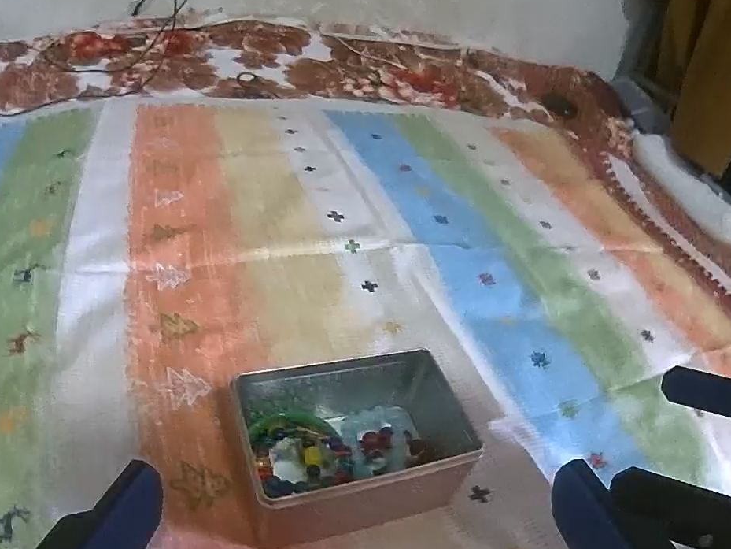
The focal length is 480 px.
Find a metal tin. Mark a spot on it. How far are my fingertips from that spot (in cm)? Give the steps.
Where the fingertips would meet: at (355, 458), depth ≈ 13.1 cm
Metal tin: at (411, 379), depth ≈ 35.4 cm
Forward = object depth - fingertip depth = 35.4 - 13.1 = 22.3 cm
Right of the fingertips ≈ 4.0 cm
Down from the fingertips ≈ 0.0 cm
Distance = sqrt(forward^2 + right^2 + down^2) = sqrt(22.3^2 + 4.0^2 + 0.0^2) = 22.7 cm
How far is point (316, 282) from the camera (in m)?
0.465
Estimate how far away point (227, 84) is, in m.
0.776
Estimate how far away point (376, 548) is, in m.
0.292
